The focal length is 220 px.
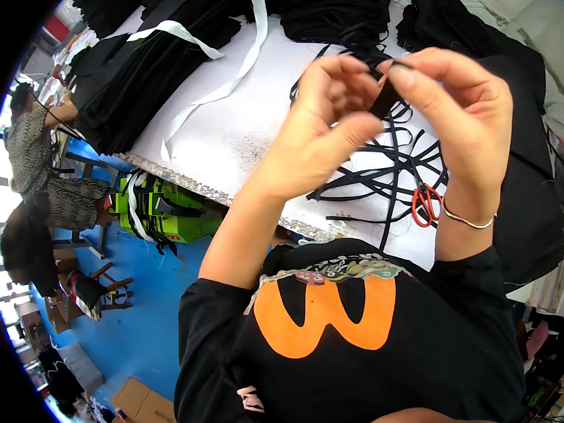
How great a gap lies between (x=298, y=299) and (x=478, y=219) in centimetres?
19.3

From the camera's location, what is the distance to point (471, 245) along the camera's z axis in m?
0.182

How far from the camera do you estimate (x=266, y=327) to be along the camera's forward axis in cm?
18.5

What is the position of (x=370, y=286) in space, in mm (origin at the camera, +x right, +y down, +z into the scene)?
(91, 79, 203)

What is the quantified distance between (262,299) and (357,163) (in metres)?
0.415

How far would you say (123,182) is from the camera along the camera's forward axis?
92.2 centimetres

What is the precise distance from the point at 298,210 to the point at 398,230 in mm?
258

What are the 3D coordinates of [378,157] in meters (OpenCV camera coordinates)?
(0.243, -0.139, 0.500)

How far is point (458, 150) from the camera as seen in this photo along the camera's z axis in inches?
3.49

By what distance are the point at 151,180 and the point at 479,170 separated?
1089mm

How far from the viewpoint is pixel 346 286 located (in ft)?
0.711

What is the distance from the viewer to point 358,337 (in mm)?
158

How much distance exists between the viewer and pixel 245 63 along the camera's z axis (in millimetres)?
547

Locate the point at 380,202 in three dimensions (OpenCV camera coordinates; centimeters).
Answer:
(24.1, -2.3, 49.4)

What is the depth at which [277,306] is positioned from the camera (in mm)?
200

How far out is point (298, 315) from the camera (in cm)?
18.9
